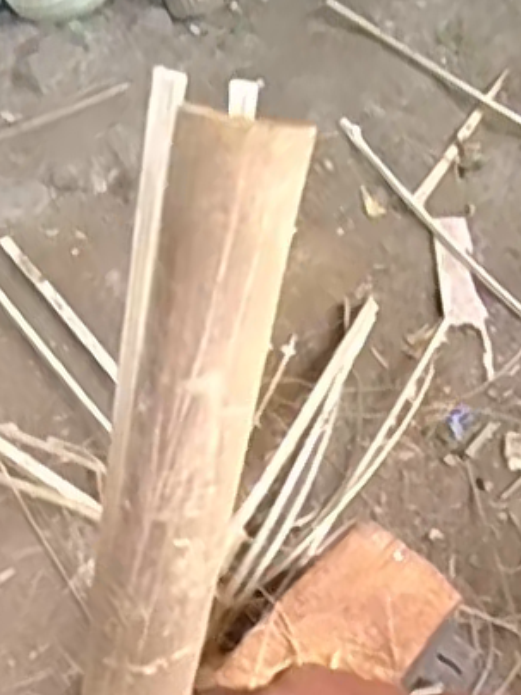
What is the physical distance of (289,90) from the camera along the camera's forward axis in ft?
4.645

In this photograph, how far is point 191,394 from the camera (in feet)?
1.275

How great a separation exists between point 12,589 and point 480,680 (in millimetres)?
408

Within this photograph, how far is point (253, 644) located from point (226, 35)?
3.384 ft

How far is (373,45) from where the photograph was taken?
148.9 cm

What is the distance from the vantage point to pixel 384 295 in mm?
1142

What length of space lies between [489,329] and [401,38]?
619mm

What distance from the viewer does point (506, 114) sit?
140.0 centimetres

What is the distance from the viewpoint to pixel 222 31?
4.912 feet

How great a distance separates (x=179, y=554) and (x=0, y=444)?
0.594 metres

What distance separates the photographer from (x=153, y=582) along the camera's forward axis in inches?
17.02

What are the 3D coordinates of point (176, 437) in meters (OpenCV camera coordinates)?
(-0.033, 0.036, 0.396)

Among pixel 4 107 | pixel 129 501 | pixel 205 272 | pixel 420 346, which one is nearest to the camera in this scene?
pixel 205 272

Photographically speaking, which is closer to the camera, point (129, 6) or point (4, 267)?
point (4, 267)

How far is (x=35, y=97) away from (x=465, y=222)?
59.5 cm

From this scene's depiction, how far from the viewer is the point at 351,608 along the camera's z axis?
2.347ft

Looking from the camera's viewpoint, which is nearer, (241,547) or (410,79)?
(241,547)

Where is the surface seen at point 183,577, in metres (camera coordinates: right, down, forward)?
(-0.033, 0.100, 0.433)

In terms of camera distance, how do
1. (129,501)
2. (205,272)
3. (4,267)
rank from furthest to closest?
(4,267)
(129,501)
(205,272)

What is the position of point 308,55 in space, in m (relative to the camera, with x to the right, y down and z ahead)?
(0.071, -0.420, 1.474)

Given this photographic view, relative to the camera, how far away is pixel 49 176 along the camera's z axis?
1.271m

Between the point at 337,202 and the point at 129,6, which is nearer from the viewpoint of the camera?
the point at 337,202

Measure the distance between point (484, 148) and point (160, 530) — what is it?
3.449 ft
